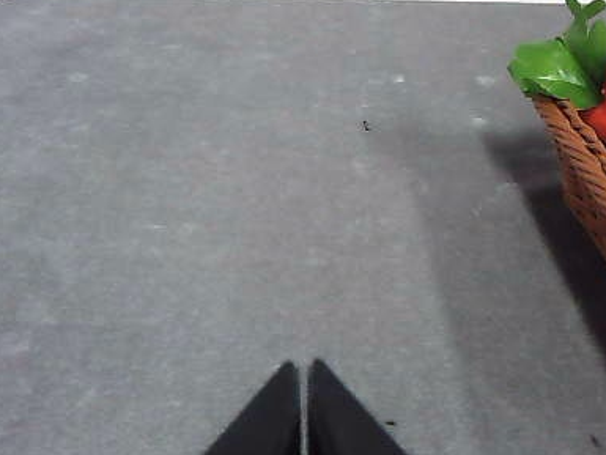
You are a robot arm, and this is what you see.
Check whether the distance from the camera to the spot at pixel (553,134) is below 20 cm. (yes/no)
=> No
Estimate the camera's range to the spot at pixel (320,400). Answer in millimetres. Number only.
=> 110
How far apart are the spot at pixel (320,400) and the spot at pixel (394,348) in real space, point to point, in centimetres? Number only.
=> 20.0
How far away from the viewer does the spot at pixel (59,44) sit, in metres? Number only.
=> 0.599
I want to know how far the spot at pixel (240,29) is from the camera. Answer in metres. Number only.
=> 0.642
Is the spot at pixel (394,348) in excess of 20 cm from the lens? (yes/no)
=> Yes
